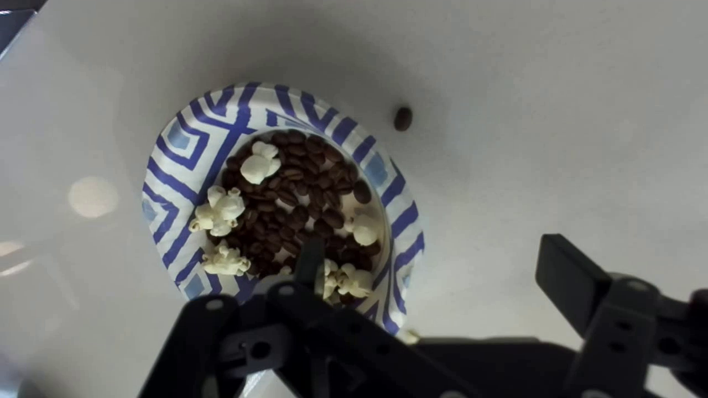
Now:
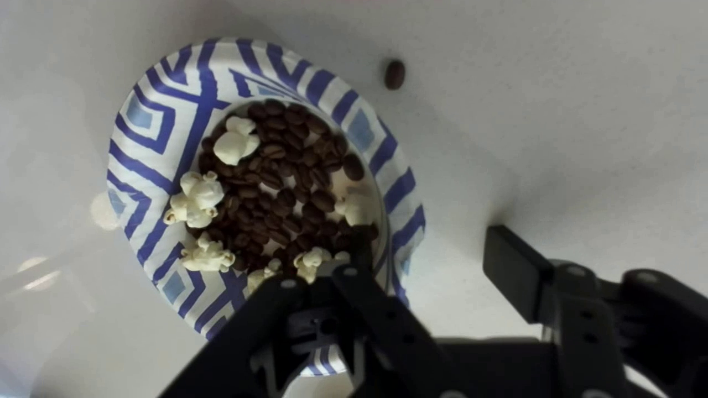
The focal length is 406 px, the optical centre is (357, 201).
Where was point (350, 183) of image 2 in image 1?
[358, 205]
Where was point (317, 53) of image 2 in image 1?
[338, 96]
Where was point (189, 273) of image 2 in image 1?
[208, 275]
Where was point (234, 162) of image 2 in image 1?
[258, 182]
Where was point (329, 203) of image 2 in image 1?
[339, 221]
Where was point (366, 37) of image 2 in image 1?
[381, 85]
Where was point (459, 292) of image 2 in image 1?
[447, 302]
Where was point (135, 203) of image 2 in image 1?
[165, 212]
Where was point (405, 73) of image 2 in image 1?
[412, 118]
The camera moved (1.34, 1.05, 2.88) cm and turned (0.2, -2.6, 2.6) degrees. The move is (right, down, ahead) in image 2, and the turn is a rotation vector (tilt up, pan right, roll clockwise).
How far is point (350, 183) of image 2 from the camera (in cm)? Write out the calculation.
In image 1: (358, 205)
Lens distortion: small
With the camera's turn undone = (358, 205) rotated by (-0.2, 2.6, -2.6) degrees = (377, 206)
Parallax in x = 377 − 350 = 27 px
Pixels from centre = 377 − 357 = 20 px
Depth = (focal length × move right − pixels from centre × move ahead) / parallax = (406 × 1.34 − 20 × 2.88) / 27 = (544.04 − 57.6) / 27 = 486.44 / 27 = 18.0 cm
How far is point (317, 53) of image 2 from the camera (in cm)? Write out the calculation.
In image 1: (338, 96)
Lens distortion: small
With the camera's turn undone = (338, 96) rotated by (-0.2, 2.6, -2.6) degrees = (352, 98)
Parallax in y = 98 − 53 = 45 px
Pixels from centre = 98 − 201 = -103 px
Depth = (focal length × move down − pixels from centre × move ahead) / parallax = (406 × 1.05 − (-103) × 2.88) / 45 = (426.3 − (-296.64)) / 45 = 722.94 / 45 = 16.1 cm
